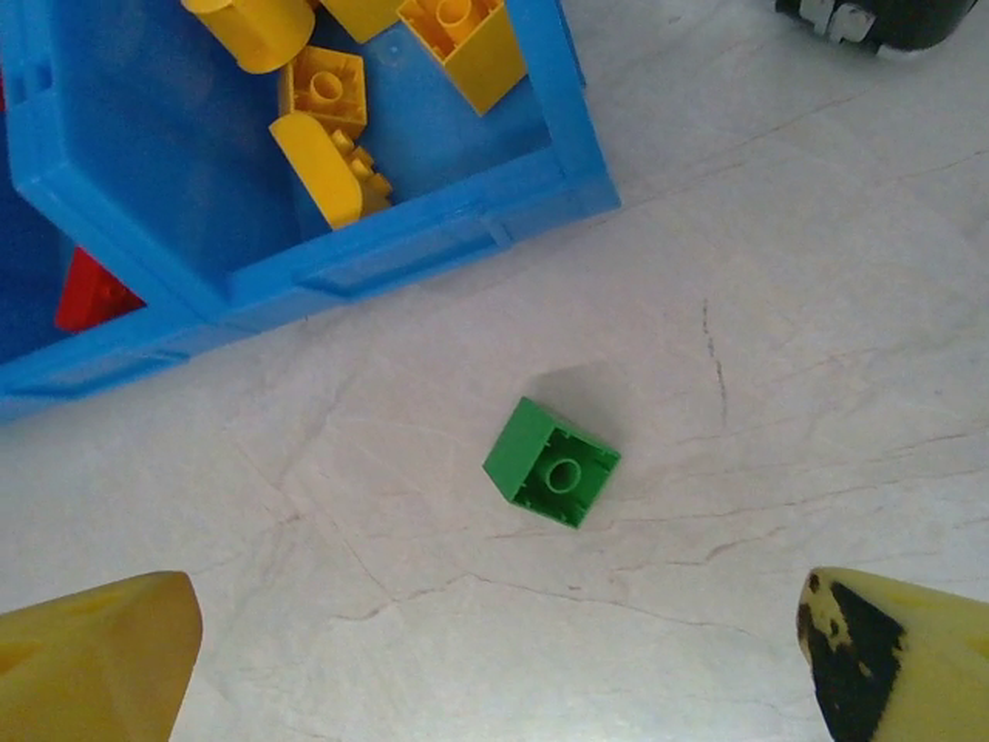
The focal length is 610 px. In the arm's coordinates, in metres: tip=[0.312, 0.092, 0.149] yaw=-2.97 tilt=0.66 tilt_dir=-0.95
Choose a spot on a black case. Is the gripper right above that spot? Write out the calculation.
Black case: pixel (907, 23)
Where the gripper would land: (616, 514)
Error right in the picture ≈ 0.093 m
Error up in the picture ≈ 0.144 m
Picture right, in the arm's axes = (cos(yaw), sin(yaw)) = (cos(-2.97), sin(-2.97)) = (-0.985, -0.171)
Picture up, in the arm's axes = (-sin(yaw), cos(yaw)) = (0.171, -0.985)
Move = error right × picture right + error up × picture up = 0.093 × (-0.985, -0.171) + 0.144 × (0.171, -0.985) = (-0.067, -0.158) m
New position = tip + move = (0.312, 0.092) + (-0.067, -0.158) = (0.245, -0.066) m
Length of the move = √((-0.067)² + (-0.158)²) = 0.172 m
Lined up (within 0.02 m)? 0.172 ≥ 0.02, so no
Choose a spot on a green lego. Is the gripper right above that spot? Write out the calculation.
Green lego: pixel (550, 470)
Where the gripper would land: (616, 514)
Error right in the picture ≈ -0.019 m
Error up in the picture ≈ 0.017 m
Picture right, in the arm's axes = (cos(yaw), sin(yaw)) = (cos(-2.97), sin(-2.97)) = (-0.985, -0.171)
Picture up, in the arm's axes = (-sin(yaw), cos(yaw)) = (0.171, -0.985)
Move = error right × picture right + error up × picture up = -0.019 × (-0.985, -0.171) + 0.017 × (0.171, -0.985) = (0.022, -0.013) m
New position = tip + move = (0.312, 0.092) + (0.022, -0.013) = (0.334, 0.079) m
Length of the move = √(0.022² + (-0.013)²) = 0.026 m
Lined up (within 0.02 m)? 0.026 ≥ 0.02, so no
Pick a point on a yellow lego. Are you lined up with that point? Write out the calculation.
Yellow lego: pixel (469, 34)
Where the gripper would land: (616, 514)
Error right in the picture ≈ -0.040 m
Error up in the picture ≈ 0.170 m
Picture right, in the arm's axes = (cos(yaw), sin(yaw)) = (cos(-2.97), sin(-2.97)) = (-0.985, -0.171)
Picture up, in the arm's axes = (-sin(yaw), cos(yaw)) = (0.171, -0.985)
Move = error right × picture right + error up × picture up = -0.040 × (-0.985, -0.171) + 0.170 × (0.171, -0.985) = (0.068, -0.161) m
New position = tip + move = (0.312, 0.092) + (0.068, -0.161) = (0.380, -0.069) m
Length of the move = √(0.068² + (-0.161)²) = 0.175 m
Lined up (within 0.02 m)? 0.175 ≥ 0.02, so no
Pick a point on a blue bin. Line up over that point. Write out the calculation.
Blue bin: pixel (142, 147)
Where the gripper would land: (616, 514)
Error right in the picture ≈ -0.139 m
Error up in the picture ≈ 0.125 m
Picture right, in the arm's axes = (cos(yaw), sin(yaw)) = (cos(-2.97), sin(-2.97)) = (-0.985, -0.171)
Picture up, in the arm's axes = (-sin(yaw), cos(yaw)) = (0.171, -0.985)
Move = error right × picture right + error up × picture up = -0.139 × (-0.985, -0.171) + 0.125 × (0.171, -0.985) = (0.158, -0.099) m
New position = tip + move = (0.312, 0.092) + (0.158, -0.099) = (0.470, -0.007) m
Length of the move = √(0.158² + (-0.099)²) = 0.186 m
Already lined up (within 0.02 m)? 0.186 ≥ 0.02, so no
